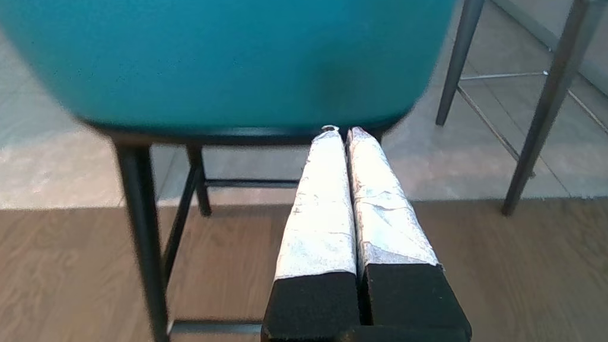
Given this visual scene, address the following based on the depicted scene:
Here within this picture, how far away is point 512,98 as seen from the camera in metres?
1.376

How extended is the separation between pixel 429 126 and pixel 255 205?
64.2 cm

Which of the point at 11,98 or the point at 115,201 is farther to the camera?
the point at 11,98

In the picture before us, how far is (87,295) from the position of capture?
0.827 metres

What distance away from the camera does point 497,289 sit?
2.695 ft

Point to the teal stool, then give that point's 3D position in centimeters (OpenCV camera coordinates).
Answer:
(214, 34), at (-6.1, -9.3, 26.0)

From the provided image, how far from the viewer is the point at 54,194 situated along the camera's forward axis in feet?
3.447

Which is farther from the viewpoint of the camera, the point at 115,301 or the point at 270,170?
the point at 270,170

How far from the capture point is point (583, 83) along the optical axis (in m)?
1.426

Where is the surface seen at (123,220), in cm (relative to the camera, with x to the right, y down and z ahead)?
(-45.7, 12.6, 98.0)

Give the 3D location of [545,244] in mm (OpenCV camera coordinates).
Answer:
(577, 176, 903)

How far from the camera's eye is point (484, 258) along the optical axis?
34.63 inches

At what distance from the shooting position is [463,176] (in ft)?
3.538

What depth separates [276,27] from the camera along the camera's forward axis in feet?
0.840

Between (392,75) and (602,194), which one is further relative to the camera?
(602,194)

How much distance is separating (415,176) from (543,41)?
1.141 metres

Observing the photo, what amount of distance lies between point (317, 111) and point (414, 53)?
89 millimetres

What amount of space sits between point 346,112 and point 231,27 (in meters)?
0.117
